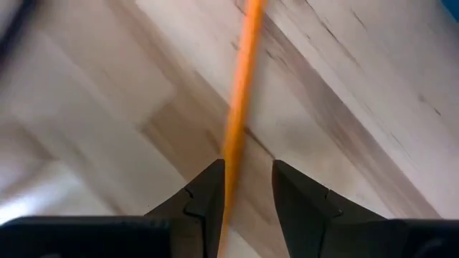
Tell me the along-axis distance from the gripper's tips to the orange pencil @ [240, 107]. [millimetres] ~20 millimeters
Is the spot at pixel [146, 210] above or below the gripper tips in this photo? Below
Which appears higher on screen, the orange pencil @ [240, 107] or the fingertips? The orange pencil @ [240, 107]
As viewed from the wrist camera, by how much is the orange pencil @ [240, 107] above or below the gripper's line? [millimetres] Up 26 millimeters
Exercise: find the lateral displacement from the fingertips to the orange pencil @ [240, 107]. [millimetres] Left 5 millimeters
